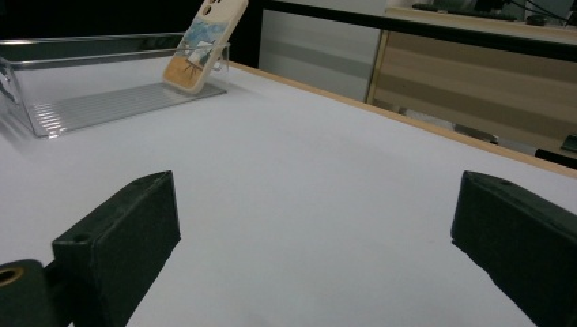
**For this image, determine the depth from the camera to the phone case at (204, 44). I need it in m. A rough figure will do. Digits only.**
0.43

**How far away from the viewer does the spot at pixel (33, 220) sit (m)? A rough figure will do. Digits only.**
0.21

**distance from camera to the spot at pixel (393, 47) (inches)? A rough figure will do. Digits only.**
54

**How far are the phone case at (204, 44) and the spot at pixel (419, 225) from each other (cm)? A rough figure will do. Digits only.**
37

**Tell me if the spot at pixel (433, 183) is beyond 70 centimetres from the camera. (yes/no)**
No

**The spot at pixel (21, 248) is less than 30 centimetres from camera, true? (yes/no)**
Yes

